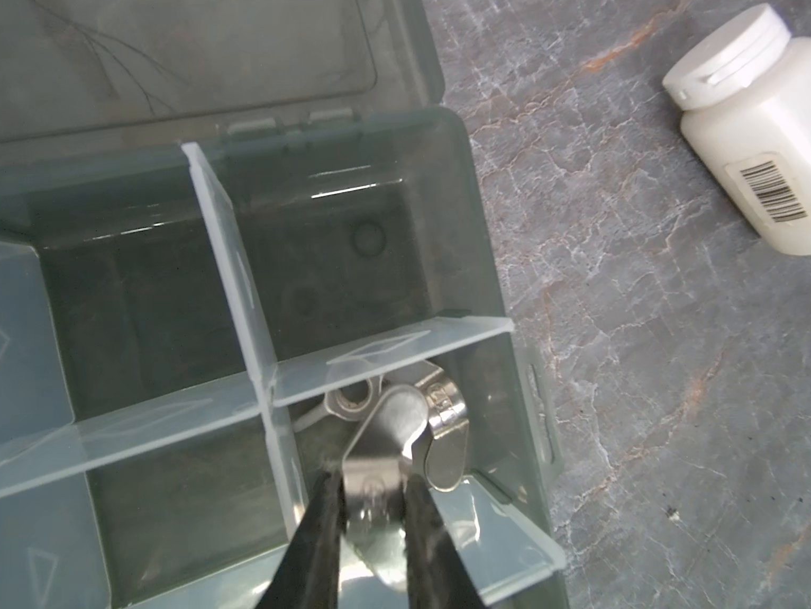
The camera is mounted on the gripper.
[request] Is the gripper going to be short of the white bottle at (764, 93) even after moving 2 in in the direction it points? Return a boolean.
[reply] true
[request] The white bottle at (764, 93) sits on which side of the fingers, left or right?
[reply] right
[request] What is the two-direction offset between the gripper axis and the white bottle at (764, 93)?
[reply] 6.6 in to the right, 3.5 in up
